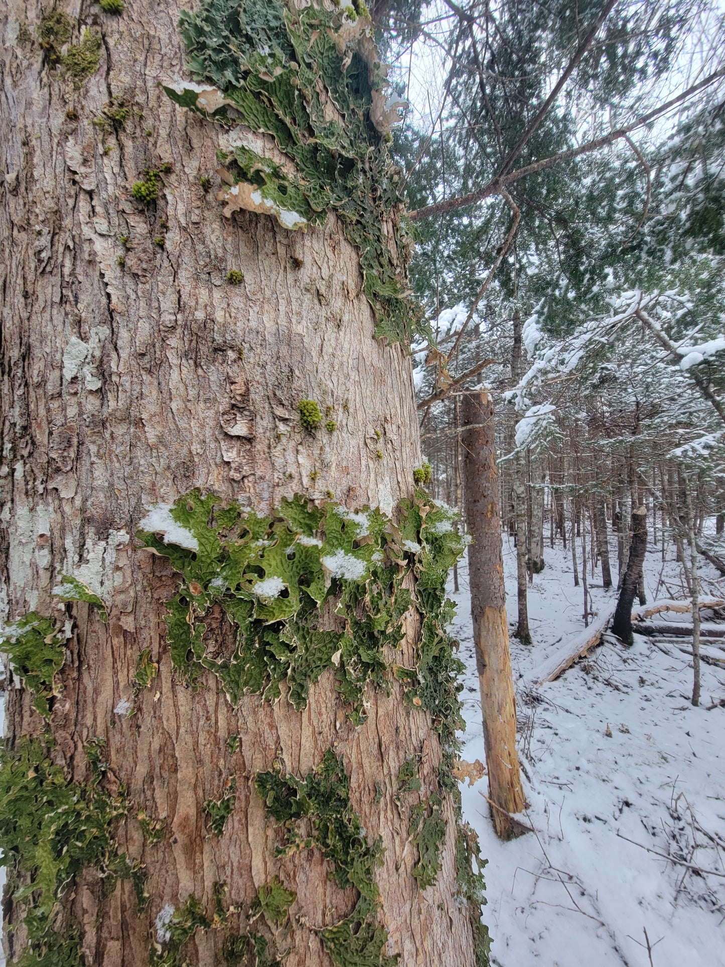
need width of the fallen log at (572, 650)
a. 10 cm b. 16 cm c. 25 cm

b.

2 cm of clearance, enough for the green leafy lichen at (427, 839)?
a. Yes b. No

b.

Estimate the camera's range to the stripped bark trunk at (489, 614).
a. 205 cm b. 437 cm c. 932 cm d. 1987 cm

a.

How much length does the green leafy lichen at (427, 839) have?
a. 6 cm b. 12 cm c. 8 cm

b.

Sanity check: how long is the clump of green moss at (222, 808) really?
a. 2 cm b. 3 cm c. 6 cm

c.

